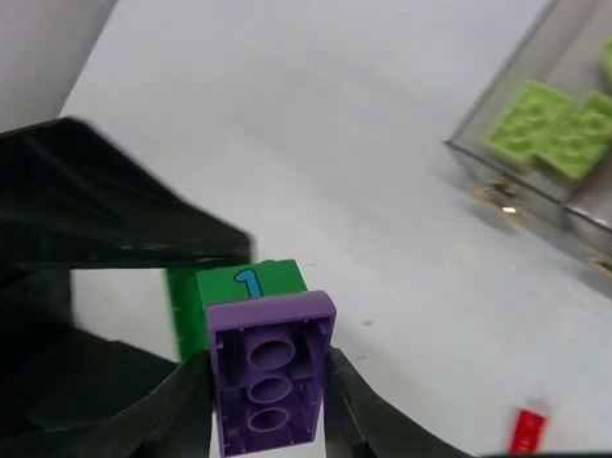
Query: A point one quarter of the way from the green brick at (539, 107) toward the purple lego at (269, 342) lies on which side of the green brick at (539, 107), left or right?
Result: left
Query: Looking at this photo, which side of the purple lego at (269, 342) holds the green brick at (539, 107), left or right?
Result: right
Query: Is `depth(the green brick at (539, 107)) - depth(the purple lego at (269, 342))` positive or negative?
Result: positive
Query: Does the purple lego at (269, 342) fall short of being as far from the camera as the green brick at (539, 107)?
Result: yes
